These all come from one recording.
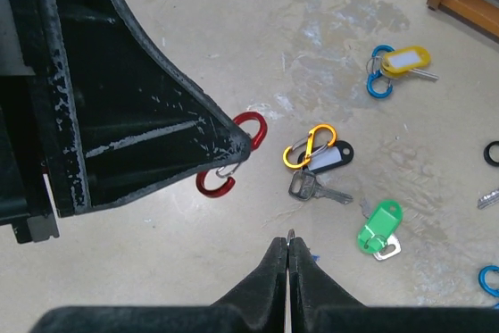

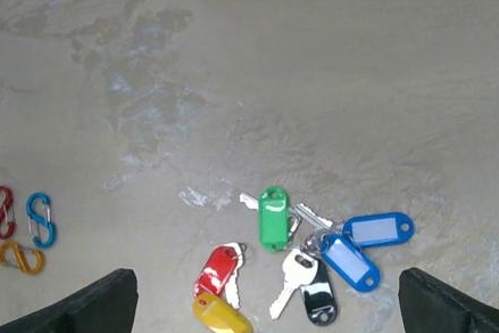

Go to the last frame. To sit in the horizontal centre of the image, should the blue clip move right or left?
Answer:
right
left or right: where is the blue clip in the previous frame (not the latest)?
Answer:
right
